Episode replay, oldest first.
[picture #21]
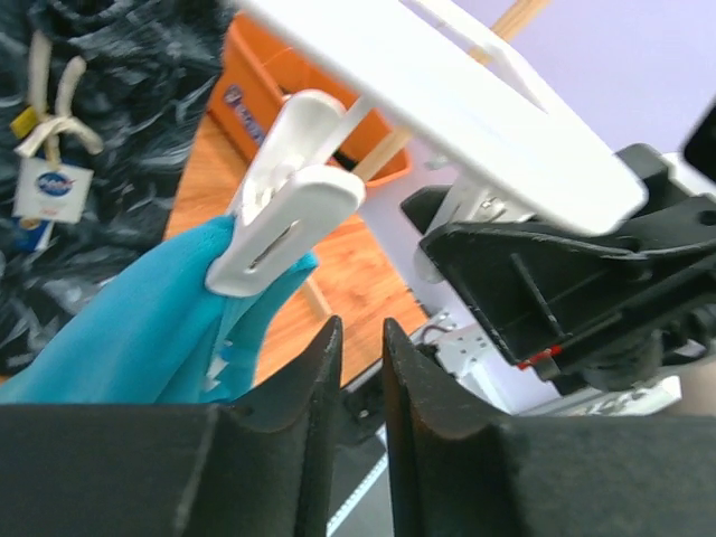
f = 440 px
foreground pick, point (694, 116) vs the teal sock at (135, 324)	The teal sock at (135, 324).
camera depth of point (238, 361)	0.187 meters.
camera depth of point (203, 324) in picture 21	0.120 meters.
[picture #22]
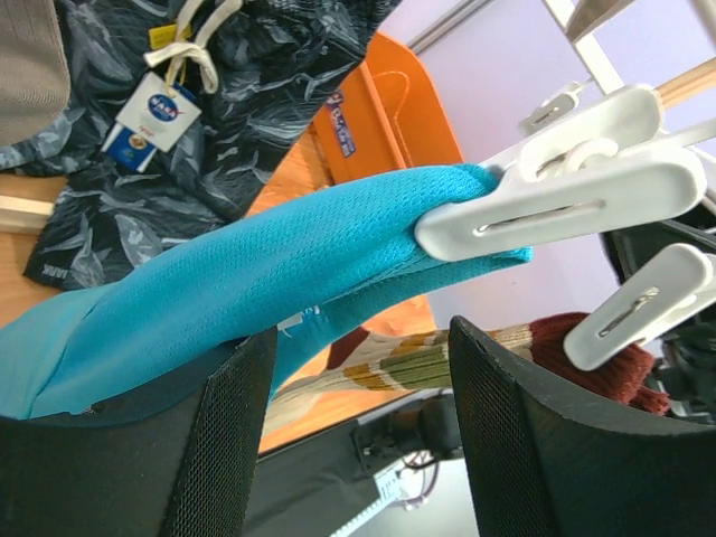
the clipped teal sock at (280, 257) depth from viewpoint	0.110 meters.
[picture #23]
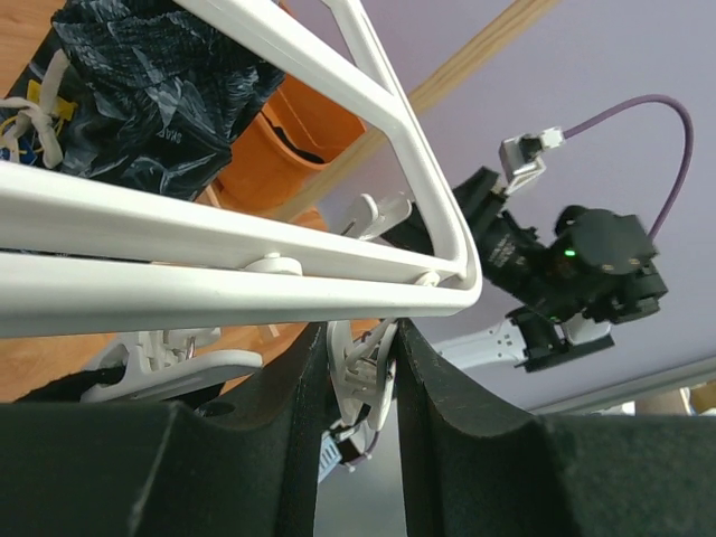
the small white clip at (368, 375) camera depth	0.144 meters.
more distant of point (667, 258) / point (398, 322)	Point (667, 258).
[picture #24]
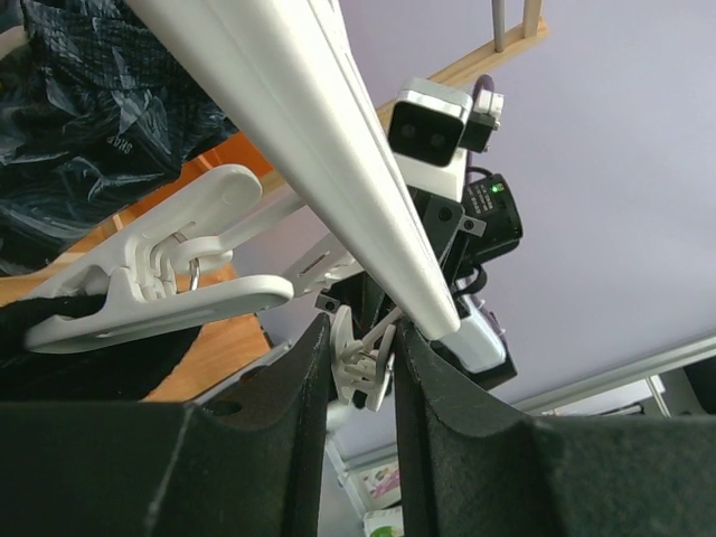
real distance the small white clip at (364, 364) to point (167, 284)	0.070 meters.
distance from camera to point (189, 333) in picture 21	0.120 meters.
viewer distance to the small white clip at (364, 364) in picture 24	0.154 meters.
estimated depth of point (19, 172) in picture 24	0.271 meters.
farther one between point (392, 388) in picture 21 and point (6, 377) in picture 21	Point (6, 377) in picture 21.
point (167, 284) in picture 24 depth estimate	0.133 meters.
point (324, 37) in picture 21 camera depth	0.076 meters.
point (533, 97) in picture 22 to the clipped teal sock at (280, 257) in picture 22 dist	0.880 meters.
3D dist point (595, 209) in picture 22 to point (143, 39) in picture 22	0.436 meters.
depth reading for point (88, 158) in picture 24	0.268 meters.
